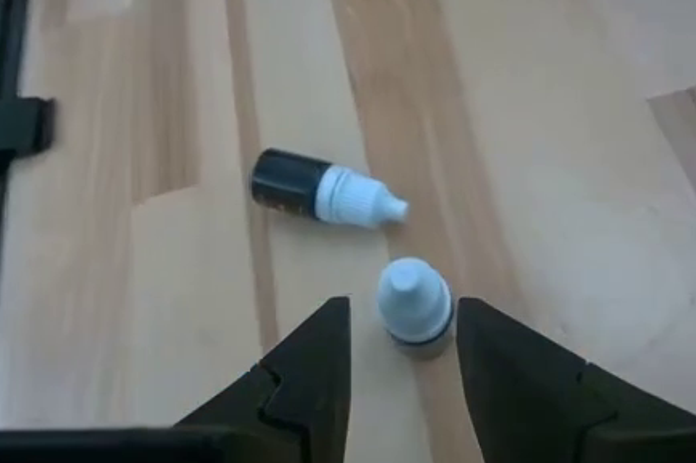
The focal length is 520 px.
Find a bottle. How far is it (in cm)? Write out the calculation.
Pixel: (305, 186)
Endpoints: (252, 173), (406, 211)
Size in the image = √((406 − 252)² + (211 − 173)²) = 159 px
True size ≈ 4.9 cm
Distance from the camera = focal length × true size ÷ size in the image = 520 × 4.9 ÷ 159 = 16.0 cm
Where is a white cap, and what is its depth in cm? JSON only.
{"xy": [414, 298], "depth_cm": 11.0}
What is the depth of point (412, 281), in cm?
11.0
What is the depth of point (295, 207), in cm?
16.0
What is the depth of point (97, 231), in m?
0.190
